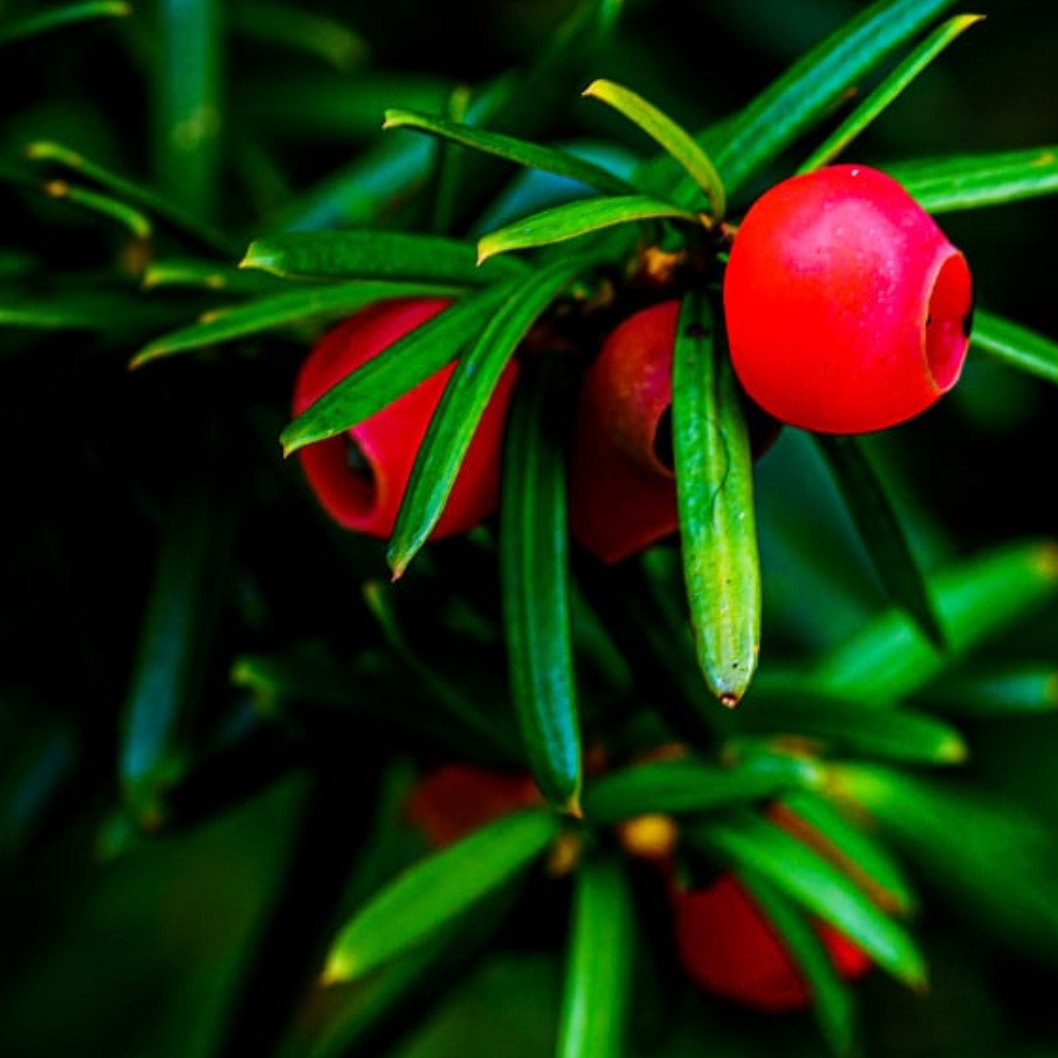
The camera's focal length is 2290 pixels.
Between the needle-like leaf at (715, 501) and the surface at (862, 231), how far is it? Answer: about 1.2 cm
As seen in the photo, which lies farther from the camera: the surface at (280, 554) or the red fruit in shadow at (845, 303)? Answer: the surface at (280, 554)
The needle-like leaf at (715, 501) is how far from the camera? Answer: about 8.9 cm
